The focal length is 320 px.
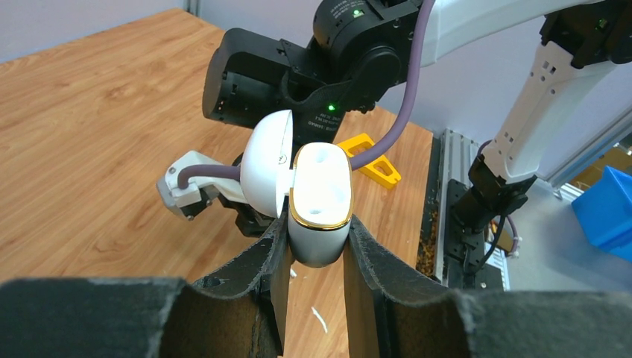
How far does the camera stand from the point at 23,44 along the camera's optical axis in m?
0.507

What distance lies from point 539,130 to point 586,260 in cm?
41.4

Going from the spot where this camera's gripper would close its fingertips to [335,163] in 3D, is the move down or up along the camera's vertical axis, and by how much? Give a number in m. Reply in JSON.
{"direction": "up", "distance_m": 0.024}

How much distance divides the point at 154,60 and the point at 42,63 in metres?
0.170

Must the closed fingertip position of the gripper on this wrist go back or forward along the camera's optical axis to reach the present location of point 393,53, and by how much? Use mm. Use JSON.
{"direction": "forward", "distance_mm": 76}

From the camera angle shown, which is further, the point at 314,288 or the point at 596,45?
the point at 314,288

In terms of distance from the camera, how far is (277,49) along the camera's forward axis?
24.2 centimetres

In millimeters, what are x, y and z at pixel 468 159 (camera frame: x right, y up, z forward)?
(341, 51, 748)

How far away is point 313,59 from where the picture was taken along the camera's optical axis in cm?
26.0

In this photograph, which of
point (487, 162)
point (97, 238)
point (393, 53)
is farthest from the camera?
point (487, 162)

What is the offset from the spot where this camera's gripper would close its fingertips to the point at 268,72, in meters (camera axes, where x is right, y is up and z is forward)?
(-0.037, 0.097, 0.085)

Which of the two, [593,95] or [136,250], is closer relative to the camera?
[136,250]

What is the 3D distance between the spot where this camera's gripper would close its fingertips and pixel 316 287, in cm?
28.6

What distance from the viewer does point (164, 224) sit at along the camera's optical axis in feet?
1.312

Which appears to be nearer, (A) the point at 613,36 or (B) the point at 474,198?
(A) the point at 613,36

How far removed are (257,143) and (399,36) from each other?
0.163 meters

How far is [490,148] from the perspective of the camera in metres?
0.474

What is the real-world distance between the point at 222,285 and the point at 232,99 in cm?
18.7

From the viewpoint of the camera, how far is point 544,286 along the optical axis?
1.790ft

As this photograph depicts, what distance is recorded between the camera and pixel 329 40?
0.239 metres

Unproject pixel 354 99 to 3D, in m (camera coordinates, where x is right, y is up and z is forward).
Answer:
(0.025, 0.063, 0.249)

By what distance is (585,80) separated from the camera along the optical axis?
33.5 centimetres

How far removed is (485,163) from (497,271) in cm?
18.3

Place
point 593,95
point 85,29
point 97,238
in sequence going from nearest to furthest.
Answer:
point 97,238 < point 85,29 < point 593,95

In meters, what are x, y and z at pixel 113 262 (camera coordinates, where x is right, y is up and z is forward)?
(-0.229, -0.088, 0.351)

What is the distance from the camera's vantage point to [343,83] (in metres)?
0.235
